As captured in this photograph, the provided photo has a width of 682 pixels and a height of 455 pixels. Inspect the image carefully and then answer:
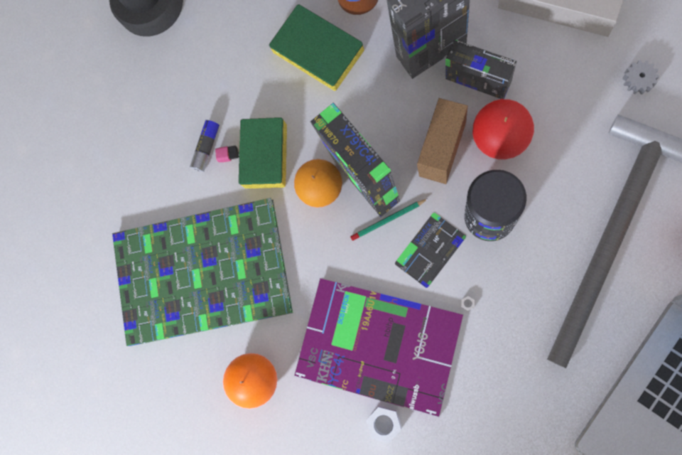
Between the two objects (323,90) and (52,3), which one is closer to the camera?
(323,90)

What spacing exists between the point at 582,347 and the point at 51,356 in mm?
705

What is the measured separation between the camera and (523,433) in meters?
0.83

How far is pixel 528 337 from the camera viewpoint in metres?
0.85

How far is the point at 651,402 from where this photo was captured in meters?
0.81

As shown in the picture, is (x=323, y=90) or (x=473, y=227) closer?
(x=473, y=227)

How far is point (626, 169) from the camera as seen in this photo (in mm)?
866

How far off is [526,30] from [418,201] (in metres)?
0.28

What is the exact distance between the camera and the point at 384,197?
0.82 m

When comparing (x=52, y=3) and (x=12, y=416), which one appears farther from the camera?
(x=52, y=3)

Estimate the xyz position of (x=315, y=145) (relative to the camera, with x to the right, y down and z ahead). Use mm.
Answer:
(-35, -113, 933)

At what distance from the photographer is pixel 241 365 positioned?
2.754 ft

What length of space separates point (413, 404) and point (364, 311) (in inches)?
5.15

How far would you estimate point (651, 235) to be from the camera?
848 mm

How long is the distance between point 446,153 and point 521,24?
0.761 feet

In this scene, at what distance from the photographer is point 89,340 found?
0.94 meters

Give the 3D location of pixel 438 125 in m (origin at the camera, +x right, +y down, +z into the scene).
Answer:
(0.121, -0.126, 0.842)
